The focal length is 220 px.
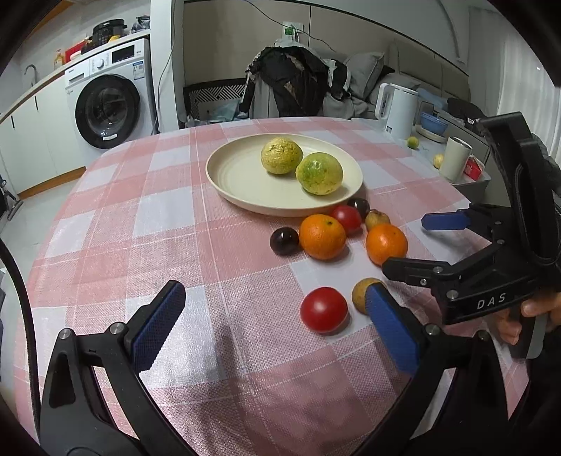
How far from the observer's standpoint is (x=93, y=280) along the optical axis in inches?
5.96

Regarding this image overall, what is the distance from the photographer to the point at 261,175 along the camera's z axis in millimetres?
283

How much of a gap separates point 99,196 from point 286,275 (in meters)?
0.308

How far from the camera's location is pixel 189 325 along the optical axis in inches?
5.39

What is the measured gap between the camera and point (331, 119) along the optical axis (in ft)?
1.718

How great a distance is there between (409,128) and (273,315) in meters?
0.938

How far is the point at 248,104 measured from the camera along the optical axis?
4.585 feet

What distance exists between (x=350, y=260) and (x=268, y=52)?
4.133 feet

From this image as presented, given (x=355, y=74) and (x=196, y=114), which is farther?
(x=196, y=114)

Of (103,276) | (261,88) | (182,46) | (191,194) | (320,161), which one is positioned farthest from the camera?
(182,46)

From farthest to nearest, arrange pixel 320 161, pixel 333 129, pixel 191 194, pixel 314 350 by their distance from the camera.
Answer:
1. pixel 333 129
2. pixel 191 194
3. pixel 320 161
4. pixel 314 350

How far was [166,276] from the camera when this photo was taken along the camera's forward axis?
167mm

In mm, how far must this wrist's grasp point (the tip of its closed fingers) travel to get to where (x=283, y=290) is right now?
40

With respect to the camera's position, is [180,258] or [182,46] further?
[182,46]

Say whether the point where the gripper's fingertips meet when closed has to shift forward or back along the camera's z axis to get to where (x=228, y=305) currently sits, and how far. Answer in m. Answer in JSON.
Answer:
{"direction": "forward", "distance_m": 0.022}

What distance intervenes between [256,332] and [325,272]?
77 mm

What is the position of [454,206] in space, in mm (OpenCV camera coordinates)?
(290, -22, 261)

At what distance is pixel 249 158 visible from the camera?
0.315 meters

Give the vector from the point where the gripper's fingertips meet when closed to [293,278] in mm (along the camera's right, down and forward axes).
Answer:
(15, 13, 42)

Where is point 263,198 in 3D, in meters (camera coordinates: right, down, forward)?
(-0.013, -0.025, 0.246)

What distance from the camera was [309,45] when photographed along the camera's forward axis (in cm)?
144.4

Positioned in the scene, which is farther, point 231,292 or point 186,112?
point 186,112

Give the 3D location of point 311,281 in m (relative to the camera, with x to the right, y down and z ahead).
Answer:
(0.030, 0.050, 0.171)

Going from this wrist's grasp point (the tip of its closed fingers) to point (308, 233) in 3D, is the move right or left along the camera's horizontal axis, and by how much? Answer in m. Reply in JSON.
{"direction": "right", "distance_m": 0.027}

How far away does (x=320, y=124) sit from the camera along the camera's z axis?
480 mm

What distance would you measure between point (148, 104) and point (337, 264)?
4.567ft

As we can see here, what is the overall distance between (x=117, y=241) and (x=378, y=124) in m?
1.040
